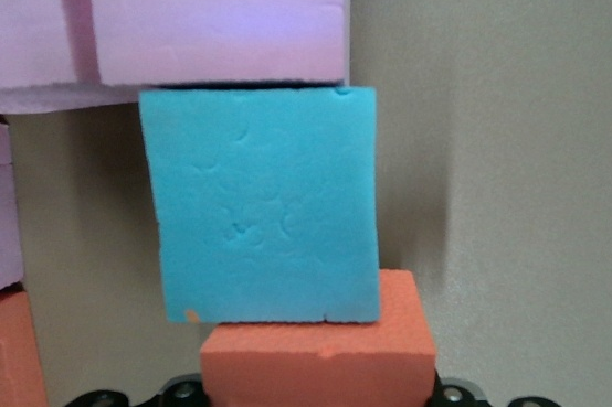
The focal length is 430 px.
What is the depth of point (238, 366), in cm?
11.0
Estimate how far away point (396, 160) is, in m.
0.162
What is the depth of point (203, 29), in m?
0.098
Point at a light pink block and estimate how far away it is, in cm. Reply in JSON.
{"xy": [190, 9], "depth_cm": 9.7}
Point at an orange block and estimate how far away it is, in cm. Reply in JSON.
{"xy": [313, 394], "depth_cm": 11.3}
